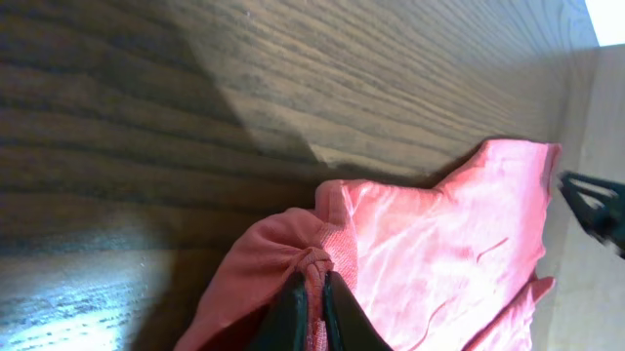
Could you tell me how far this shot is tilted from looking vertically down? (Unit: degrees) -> 45
